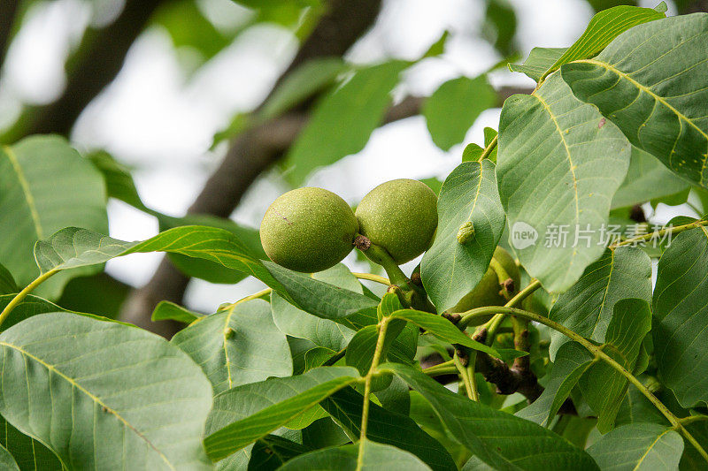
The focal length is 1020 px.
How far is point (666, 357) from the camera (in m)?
0.468
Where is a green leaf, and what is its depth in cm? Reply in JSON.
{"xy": [167, 240], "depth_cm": 43.5}
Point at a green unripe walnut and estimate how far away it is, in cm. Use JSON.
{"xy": [308, 230], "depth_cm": 49.4}
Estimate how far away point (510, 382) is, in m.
0.539
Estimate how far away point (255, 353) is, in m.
0.495
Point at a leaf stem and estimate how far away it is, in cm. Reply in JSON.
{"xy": [367, 384], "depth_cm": 40.9}
